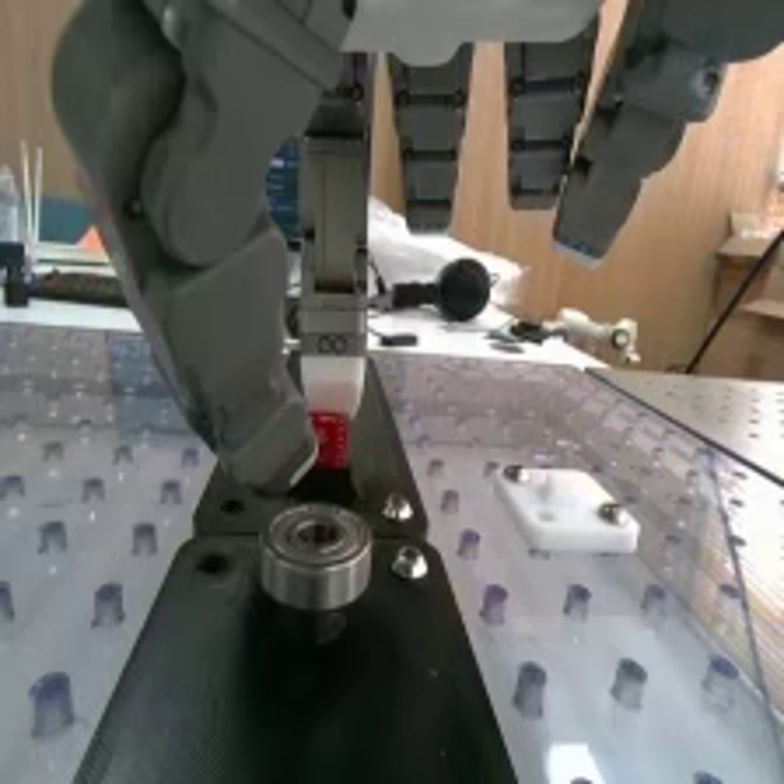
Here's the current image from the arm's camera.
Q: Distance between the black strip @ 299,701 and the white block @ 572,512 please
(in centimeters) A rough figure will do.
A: About 11 cm.
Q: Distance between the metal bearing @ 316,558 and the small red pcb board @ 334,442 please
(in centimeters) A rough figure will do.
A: About 6 cm.
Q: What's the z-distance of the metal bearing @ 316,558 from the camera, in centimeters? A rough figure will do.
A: Its depth is about 9 cm.
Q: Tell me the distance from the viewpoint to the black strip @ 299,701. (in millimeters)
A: Roughly 87 mm.
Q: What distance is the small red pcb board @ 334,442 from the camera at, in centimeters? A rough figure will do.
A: 15 cm.
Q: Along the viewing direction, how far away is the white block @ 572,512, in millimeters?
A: I'd say 162 mm.
